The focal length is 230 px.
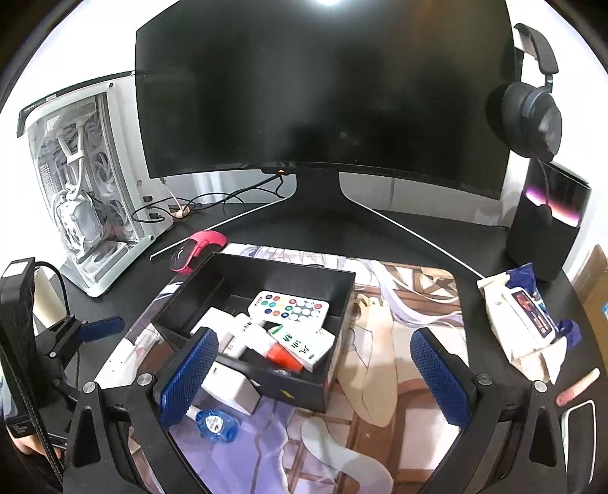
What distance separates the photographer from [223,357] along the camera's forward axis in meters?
0.157

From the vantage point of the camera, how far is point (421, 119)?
211mm

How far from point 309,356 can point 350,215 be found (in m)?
0.325

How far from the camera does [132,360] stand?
0.715 feet

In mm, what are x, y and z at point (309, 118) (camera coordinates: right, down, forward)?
(-6, -180, 247)

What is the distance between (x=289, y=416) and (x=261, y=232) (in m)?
0.337

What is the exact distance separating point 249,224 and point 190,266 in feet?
0.540

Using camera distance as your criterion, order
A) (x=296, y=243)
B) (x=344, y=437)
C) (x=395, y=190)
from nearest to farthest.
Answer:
(x=344, y=437)
(x=296, y=243)
(x=395, y=190)

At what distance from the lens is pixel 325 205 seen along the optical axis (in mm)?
480

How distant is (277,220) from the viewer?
1.544 ft

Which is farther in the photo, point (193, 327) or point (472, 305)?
point (472, 305)

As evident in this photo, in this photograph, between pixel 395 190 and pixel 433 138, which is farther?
pixel 395 190

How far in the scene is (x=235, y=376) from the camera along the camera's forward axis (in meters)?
0.160

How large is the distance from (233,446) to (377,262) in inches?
11.90

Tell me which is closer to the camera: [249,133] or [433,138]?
[433,138]

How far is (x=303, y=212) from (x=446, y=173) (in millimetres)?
309

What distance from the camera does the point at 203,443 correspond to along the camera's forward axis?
0.498 ft

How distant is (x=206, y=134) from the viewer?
0.289m

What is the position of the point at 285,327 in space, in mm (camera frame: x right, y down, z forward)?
(-30, 65, 234)

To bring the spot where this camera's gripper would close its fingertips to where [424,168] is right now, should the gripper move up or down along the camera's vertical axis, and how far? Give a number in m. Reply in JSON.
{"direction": "up", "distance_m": 0.154}

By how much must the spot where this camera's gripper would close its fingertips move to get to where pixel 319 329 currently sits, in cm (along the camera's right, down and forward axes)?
(0.4, 2.9, 10.0)

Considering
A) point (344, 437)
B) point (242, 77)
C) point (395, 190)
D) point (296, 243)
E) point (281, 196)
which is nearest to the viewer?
point (344, 437)

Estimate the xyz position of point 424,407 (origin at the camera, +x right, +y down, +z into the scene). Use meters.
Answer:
(0.104, 0.135, 0.171)

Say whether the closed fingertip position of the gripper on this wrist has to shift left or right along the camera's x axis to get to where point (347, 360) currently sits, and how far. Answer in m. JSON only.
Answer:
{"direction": "right", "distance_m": 0.033}

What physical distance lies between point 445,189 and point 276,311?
0.426m

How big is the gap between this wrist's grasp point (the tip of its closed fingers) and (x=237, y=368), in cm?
8.3

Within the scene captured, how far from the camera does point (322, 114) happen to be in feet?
0.790
